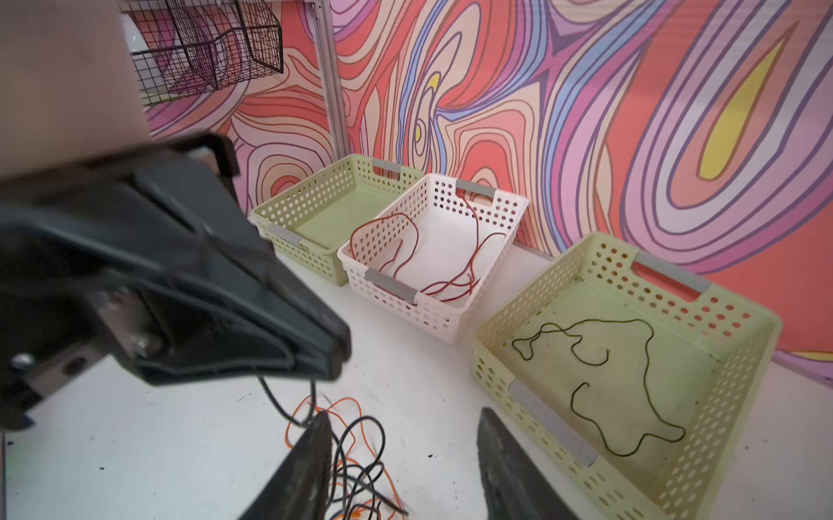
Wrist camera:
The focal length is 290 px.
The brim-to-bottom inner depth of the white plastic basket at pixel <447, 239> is 3.1 in.
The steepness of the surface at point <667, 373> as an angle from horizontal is 1°.
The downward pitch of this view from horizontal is 41°.
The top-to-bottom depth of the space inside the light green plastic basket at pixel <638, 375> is 3.2 in.
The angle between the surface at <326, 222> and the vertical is 87°.
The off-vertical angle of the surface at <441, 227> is 88°.
